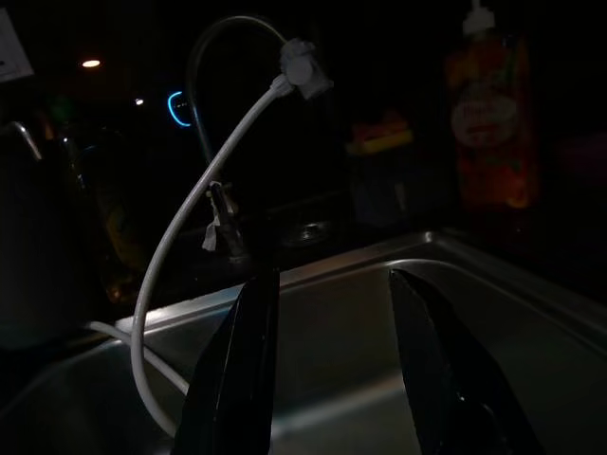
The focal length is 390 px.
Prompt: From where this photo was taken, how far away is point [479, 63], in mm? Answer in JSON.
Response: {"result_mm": 417}

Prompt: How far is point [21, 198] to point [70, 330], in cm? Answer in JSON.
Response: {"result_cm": 15.2}

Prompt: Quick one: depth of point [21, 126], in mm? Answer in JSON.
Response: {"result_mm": 313}

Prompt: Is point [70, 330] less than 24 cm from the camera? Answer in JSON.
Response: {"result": false}

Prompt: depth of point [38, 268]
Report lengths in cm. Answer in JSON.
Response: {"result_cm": 40.3}

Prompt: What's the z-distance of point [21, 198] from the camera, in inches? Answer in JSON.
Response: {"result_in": 15.4}

